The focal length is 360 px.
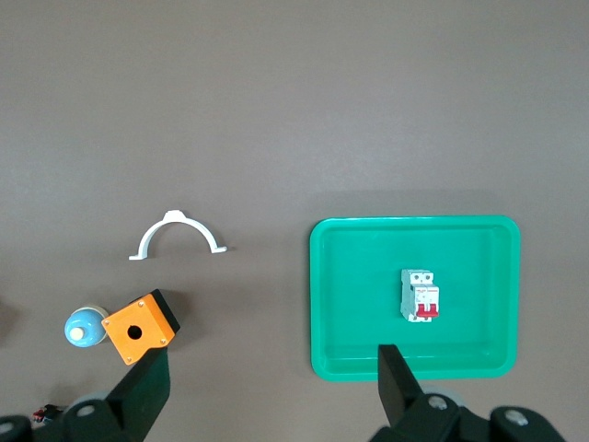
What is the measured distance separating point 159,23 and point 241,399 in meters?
0.620

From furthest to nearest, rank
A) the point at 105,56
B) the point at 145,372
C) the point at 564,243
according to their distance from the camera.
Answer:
the point at 564,243, the point at 105,56, the point at 145,372

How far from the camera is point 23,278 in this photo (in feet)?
1.882

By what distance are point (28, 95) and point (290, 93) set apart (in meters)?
0.410

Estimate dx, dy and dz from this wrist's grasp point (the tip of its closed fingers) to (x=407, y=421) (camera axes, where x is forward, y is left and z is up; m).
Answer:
(-0.067, -0.041, 0.005)

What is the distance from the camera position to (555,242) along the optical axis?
0.586 m

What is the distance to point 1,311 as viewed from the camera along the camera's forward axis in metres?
0.577

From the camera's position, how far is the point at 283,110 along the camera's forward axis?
56.1 centimetres

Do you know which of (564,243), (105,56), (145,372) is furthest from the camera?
(564,243)

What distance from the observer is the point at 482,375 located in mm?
575

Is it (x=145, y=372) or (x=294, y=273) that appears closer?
(x=145, y=372)

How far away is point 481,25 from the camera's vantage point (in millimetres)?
556

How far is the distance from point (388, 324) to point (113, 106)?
565 mm

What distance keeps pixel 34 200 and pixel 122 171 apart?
15.0 centimetres

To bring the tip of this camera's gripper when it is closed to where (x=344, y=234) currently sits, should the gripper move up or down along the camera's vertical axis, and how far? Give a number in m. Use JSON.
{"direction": "up", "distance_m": 0.040}

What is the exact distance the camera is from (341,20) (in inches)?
21.70

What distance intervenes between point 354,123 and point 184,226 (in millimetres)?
317

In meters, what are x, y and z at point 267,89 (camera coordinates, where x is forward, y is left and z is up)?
(0.558, 0.046, 0.208)

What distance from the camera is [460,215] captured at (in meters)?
0.579

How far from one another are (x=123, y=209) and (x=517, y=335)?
0.685 meters

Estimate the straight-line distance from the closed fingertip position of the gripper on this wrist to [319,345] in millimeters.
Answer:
430

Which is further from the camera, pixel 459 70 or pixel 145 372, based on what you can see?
pixel 459 70

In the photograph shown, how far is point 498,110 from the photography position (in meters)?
0.567

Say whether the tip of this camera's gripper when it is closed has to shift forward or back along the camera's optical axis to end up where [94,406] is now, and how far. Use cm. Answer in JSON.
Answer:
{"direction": "back", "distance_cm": 5.8}

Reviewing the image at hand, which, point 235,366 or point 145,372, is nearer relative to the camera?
point 145,372

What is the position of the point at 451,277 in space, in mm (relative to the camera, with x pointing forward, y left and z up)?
(587, -256, -91)

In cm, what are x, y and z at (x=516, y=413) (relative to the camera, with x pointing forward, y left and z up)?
(9.5, -5.9, -5.2)
